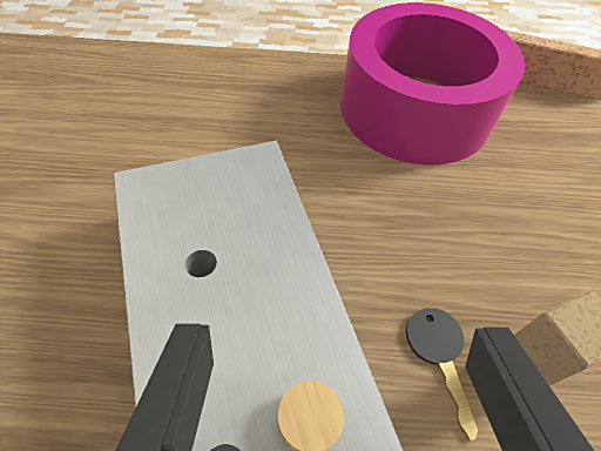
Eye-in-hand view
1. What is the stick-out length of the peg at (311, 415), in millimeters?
9
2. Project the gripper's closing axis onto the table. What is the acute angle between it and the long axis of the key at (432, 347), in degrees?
71
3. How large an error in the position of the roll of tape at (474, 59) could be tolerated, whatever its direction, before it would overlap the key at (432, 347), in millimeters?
100
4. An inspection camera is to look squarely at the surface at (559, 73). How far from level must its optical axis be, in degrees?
0
